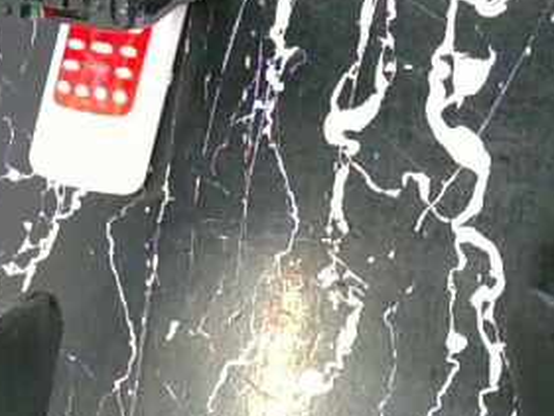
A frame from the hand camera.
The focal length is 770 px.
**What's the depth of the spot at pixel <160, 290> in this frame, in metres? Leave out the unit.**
0.321

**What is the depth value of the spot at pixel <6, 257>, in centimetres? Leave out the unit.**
35.2

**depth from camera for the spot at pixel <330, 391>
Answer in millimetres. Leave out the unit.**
289

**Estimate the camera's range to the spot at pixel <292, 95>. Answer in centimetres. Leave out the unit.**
31.0

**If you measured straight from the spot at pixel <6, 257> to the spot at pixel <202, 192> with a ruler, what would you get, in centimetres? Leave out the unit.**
10.1

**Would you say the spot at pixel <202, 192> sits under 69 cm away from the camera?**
yes

